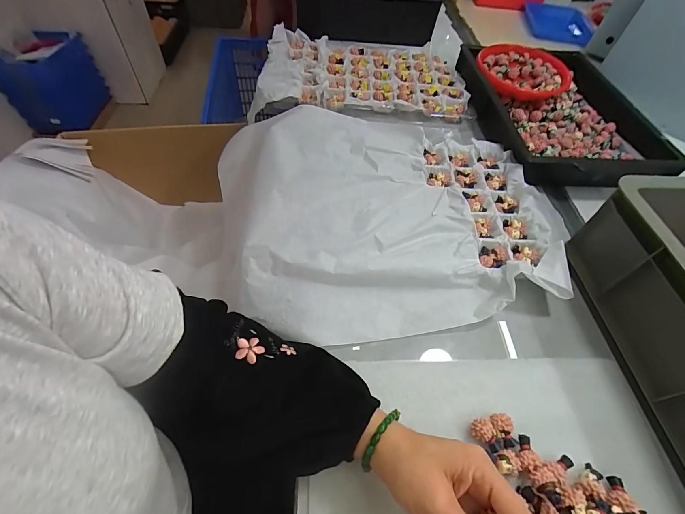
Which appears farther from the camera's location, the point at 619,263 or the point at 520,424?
the point at 619,263

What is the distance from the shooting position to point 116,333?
0.222 m

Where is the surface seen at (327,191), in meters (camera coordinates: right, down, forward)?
(-0.021, -0.090, 0.444)

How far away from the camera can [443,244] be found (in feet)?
1.376

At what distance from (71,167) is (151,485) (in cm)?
60.4

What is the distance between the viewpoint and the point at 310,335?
1.153 feet

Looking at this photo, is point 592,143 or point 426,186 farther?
point 592,143

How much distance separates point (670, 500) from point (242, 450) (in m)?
0.391

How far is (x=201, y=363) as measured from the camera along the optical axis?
278 millimetres

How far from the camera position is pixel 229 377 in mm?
283

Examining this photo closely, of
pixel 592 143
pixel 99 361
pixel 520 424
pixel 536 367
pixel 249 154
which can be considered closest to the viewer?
pixel 99 361

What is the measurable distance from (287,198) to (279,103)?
25.9 cm

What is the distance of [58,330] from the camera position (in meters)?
0.185

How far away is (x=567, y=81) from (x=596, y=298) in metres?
0.477

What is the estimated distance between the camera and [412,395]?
0.331 m

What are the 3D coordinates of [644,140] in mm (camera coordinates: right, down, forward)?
(591, -229, 638)

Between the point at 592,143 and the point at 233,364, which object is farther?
the point at 592,143

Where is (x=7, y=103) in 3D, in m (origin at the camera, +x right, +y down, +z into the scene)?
(-1.653, -0.757, 1.604)

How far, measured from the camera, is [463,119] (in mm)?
629

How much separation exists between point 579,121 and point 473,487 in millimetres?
703

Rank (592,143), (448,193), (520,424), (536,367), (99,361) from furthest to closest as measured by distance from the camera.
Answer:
(592,143) > (448,193) > (536,367) > (520,424) > (99,361)

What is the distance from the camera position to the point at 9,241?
0.555 feet

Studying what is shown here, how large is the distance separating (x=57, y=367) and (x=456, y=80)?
0.775 metres
